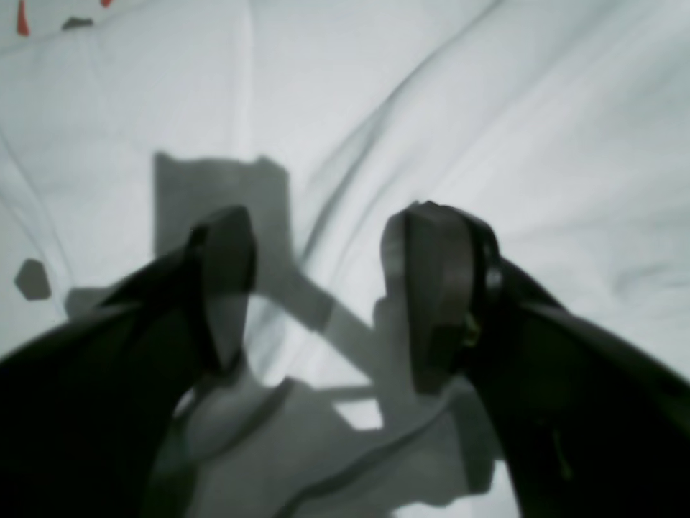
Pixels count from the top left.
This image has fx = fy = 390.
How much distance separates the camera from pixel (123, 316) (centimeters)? 6.8 centimeters.
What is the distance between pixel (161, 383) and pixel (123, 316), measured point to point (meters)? 0.018 meters.
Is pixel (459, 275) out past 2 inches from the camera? Yes.
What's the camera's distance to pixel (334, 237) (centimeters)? 11.0 centimeters.
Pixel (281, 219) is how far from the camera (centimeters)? 11.6 centimeters.
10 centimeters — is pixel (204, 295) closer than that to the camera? Yes.
